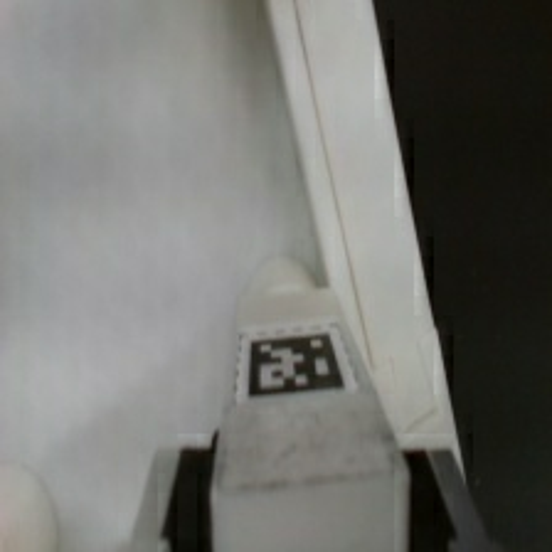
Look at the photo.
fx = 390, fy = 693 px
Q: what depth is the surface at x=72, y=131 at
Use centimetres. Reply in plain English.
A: It's roughly 13.7 cm from the lens.
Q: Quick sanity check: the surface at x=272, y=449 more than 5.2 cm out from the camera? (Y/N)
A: Y
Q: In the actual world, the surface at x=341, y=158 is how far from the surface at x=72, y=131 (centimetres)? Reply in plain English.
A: It's about 9.4 cm.
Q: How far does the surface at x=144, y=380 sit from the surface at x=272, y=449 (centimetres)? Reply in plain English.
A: 9.5 cm or so.
